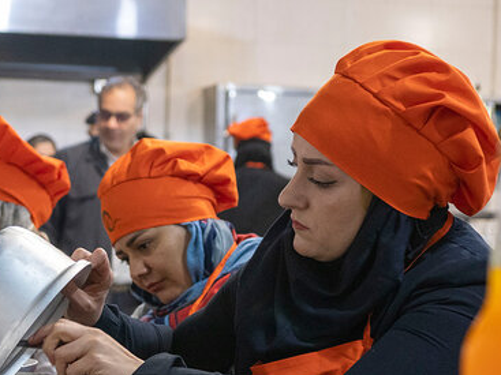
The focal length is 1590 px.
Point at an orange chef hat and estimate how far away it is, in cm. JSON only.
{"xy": [404, 128], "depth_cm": 209.2}
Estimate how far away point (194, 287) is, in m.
2.871
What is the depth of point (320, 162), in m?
2.159
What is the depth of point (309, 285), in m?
2.188
